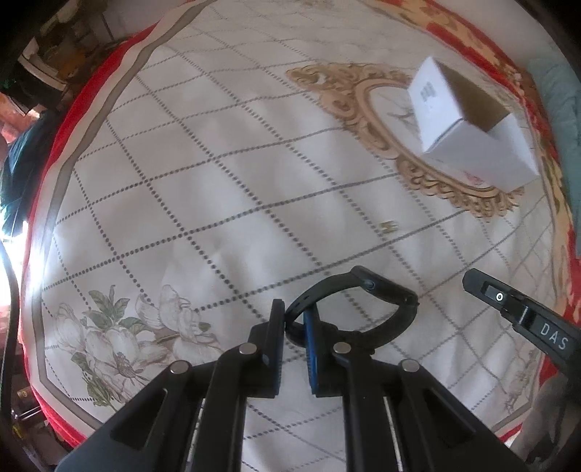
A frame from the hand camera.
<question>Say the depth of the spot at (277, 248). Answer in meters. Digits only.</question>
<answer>0.161</answer>
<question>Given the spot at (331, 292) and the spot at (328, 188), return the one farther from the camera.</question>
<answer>spot at (328, 188)</answer>
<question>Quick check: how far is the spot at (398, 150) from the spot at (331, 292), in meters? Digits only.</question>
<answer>0.165</answer>
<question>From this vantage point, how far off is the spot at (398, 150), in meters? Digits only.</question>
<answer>0.192</answer>
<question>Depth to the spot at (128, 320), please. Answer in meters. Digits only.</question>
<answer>0.132</answer>
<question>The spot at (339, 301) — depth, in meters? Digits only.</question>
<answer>0.162</answer>
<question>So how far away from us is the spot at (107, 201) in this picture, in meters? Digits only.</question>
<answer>0.141</answer>
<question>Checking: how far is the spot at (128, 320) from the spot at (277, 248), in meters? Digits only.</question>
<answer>0.134</answer>
